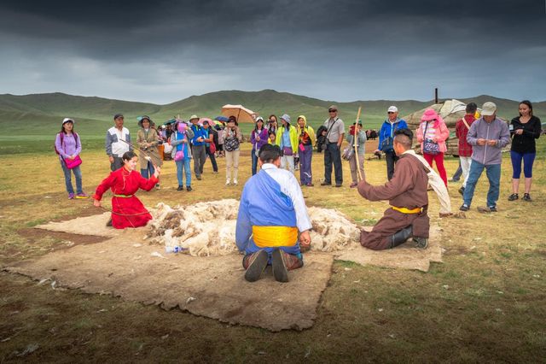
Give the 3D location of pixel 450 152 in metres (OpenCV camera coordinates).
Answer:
(10.40, -1.73, 21.94)

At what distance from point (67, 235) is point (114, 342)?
4.59 meters

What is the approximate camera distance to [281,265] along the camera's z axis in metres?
4.80

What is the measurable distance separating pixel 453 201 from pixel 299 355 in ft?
25.6

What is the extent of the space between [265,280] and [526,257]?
12.9 feet

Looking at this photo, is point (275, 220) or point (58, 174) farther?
point (58, 174)

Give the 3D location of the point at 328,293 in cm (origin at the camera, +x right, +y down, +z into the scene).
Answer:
(68, 136, 454)

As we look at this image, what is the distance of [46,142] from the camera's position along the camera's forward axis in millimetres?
48031

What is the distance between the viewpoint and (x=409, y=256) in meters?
5.68

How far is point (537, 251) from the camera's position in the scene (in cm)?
580

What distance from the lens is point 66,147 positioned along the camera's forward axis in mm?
10641

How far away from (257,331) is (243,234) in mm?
1830

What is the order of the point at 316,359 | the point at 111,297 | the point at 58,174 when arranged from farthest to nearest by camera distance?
the point at 58,174 → the point at 111,297 → the point at 316,359

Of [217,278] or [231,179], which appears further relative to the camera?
[231,179]

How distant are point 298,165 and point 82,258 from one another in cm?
1314

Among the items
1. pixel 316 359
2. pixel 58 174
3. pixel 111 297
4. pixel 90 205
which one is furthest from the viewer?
pixel 58 174

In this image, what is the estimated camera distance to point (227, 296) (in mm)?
4504

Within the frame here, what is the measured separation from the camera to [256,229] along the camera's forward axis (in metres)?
5.00

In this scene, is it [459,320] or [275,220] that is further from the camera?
[275,220]

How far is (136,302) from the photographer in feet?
14.5

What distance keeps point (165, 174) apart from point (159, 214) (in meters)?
9.50

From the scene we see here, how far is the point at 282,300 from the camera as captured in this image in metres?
4.34

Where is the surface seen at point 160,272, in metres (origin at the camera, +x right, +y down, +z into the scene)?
(-1.61, 1.29, 5.35)
